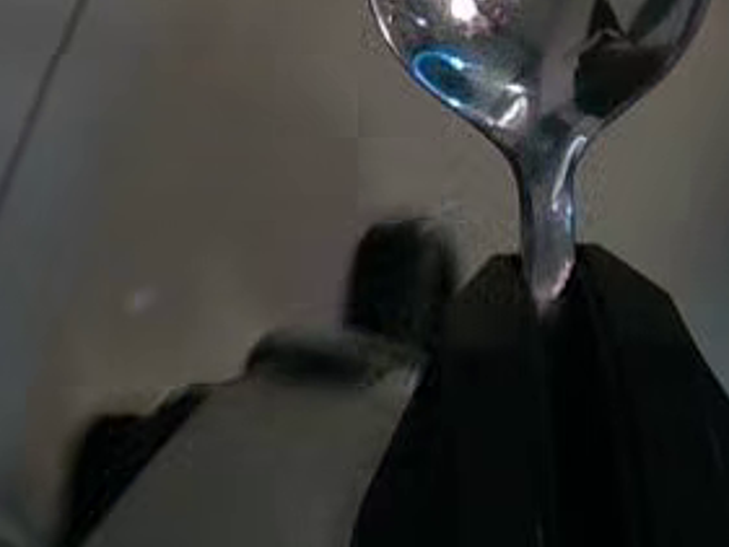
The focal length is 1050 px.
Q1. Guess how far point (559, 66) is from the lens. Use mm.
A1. 107 mm.

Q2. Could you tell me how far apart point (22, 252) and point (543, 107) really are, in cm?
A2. 63.9 cm.

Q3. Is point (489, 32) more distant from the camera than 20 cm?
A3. Nope.

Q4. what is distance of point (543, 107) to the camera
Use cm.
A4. 10.8 cm.

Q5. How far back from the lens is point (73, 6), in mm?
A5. 701 mm.

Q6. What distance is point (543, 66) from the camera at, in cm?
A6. 10.7 cm.

